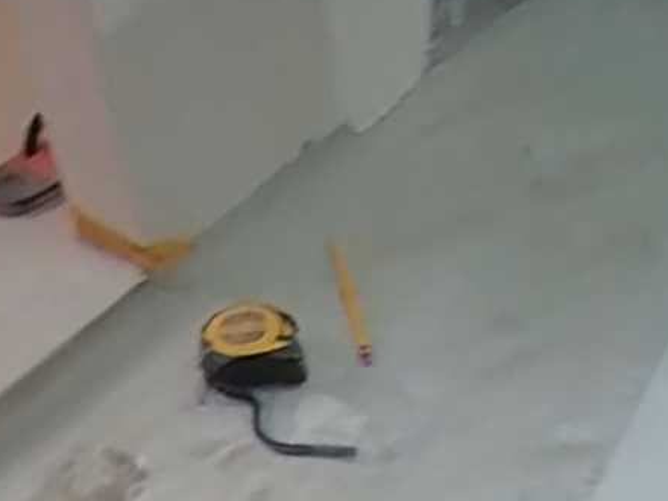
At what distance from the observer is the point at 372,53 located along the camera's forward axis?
1.069 meters

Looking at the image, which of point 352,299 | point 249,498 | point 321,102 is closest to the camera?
point 249,498

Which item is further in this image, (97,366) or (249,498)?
(97,366)

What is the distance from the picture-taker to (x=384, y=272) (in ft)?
2.821

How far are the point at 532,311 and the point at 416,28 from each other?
17.78 inches

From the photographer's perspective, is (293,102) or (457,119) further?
(457,119)

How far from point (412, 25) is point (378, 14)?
1.84 inches

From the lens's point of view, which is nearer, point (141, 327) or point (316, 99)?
point (141, 327)

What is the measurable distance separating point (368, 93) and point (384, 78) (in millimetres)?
26

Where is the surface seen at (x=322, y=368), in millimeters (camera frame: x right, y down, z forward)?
(-9, 93, 725)

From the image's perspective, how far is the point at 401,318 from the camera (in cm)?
79.2

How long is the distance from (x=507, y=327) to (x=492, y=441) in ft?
0.436

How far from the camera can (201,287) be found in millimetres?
832

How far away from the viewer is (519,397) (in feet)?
2.295

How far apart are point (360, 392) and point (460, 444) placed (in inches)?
3.68

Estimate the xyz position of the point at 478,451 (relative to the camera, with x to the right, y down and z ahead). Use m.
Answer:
(0.103, 0.142, 0.643)

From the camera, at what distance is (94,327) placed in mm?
824

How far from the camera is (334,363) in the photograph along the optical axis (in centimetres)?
72.9

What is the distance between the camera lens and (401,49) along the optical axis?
1.080m

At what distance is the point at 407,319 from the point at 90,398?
0.271 m

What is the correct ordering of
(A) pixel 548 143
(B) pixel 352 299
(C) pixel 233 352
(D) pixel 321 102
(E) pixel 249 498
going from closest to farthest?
(E) pixel 249 498 < (C) pixel 233 352 < (B) pixel 352 299 < (D) pixel 321 102 < (A) pixel 548 143

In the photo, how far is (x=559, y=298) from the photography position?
761mm

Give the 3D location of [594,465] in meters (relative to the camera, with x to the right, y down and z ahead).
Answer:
(0.180, 0.148, 0.626)
